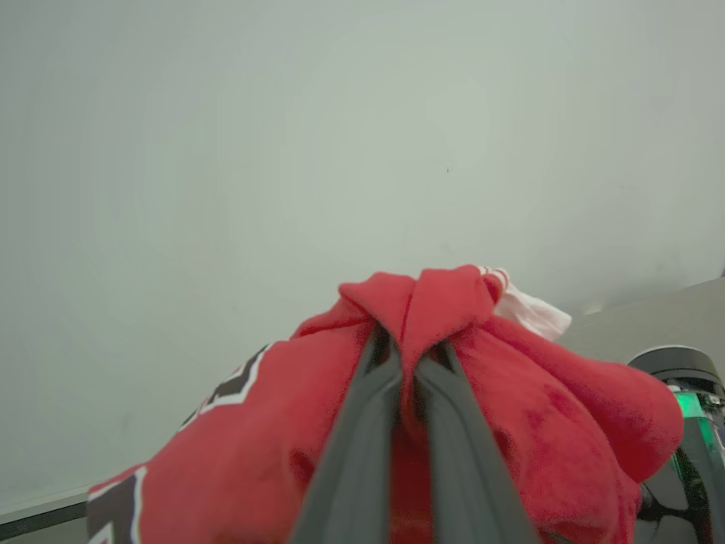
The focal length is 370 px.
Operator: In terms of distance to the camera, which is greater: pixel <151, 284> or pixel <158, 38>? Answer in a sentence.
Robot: Of the pair pixel <151, 284> and pixel <158, 38>, the one farther out is pixel <151, 284>.
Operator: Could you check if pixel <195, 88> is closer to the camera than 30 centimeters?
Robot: No.
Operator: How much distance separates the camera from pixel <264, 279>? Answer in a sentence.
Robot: The z-distance from the camera to pixel <264, 279> is 64.6 centimeters.
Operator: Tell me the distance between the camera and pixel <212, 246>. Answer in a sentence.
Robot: The camera's distance to pixel <212, 246> comes out to 59.9 centimeters.
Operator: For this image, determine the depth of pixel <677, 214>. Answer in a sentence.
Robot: The picture puts pixel <677, 214> at a depth of 99.7 centimeters.
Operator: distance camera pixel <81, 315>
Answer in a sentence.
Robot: Seen from the camera, pixel <81, 315> lies at a depth of 57.0 centimeters.
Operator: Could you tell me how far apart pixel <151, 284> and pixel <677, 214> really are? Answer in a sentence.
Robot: Pixel <677, 214> lies at a distance from pixel <151, 284> of about 133.8 centimeters.
